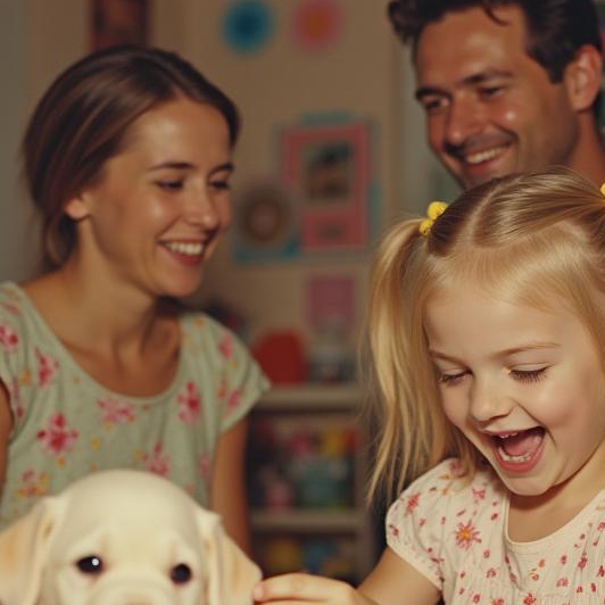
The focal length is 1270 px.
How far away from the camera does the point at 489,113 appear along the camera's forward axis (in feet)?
5.67

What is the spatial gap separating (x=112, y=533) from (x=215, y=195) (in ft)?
3.42

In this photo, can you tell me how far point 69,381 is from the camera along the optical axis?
1649mm

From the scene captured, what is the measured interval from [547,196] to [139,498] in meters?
0.63

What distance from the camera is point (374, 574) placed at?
1295mm

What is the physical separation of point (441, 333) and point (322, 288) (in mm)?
2978

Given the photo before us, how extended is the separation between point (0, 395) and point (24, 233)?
6.68ft

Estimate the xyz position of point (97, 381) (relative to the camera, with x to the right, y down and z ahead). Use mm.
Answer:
(-270, 105, 1678)

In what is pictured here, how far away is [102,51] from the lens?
1671mm

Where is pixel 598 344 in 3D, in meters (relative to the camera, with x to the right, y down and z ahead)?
(0.27, 0.04, 1.13)

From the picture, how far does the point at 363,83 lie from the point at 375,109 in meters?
0.10

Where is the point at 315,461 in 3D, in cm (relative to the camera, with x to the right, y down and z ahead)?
(4, 47, 377)

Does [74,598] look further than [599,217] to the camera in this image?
No

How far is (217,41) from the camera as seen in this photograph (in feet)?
14.2

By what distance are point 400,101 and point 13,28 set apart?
1209 mm

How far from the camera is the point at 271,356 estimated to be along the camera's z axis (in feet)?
13.0

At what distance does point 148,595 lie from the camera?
64 cm

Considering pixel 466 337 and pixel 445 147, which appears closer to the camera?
pixel 466 337

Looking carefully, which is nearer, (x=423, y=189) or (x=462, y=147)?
(x=462, y=147)

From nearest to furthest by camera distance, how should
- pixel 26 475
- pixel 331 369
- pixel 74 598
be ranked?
pixel 74 598 → pixel 26 475 → pixel 331 369

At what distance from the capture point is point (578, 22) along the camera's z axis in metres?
1.72

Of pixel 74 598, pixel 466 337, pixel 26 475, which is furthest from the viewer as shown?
pixel 26 475

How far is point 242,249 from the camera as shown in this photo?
13.8ft
